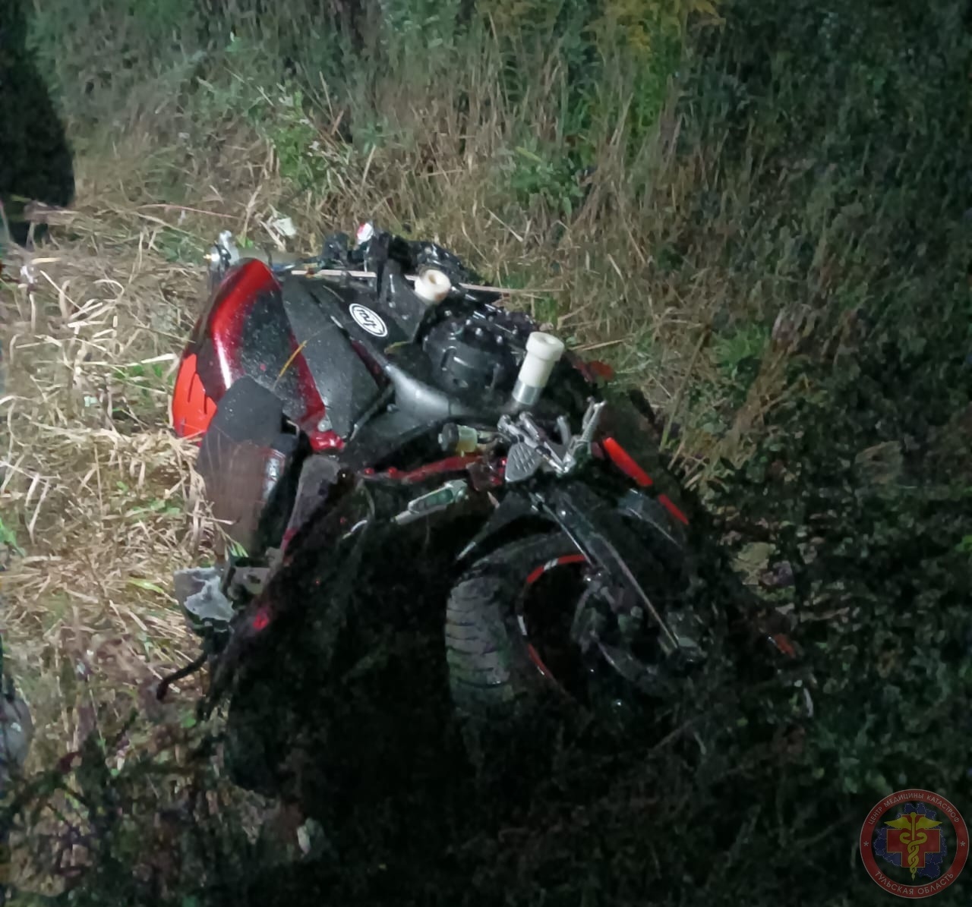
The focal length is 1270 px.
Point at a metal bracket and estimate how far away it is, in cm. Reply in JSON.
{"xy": [544, 448], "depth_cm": 253.4}
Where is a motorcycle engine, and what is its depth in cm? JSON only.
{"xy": [478, 351], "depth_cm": 282.8}
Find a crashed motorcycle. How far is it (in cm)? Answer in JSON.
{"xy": [427, 458], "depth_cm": 264.0}
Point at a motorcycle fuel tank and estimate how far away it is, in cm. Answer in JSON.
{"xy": [271, 357], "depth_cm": 295.8}
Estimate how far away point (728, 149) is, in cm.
335.6
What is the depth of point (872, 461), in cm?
266.3
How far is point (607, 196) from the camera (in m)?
3.677
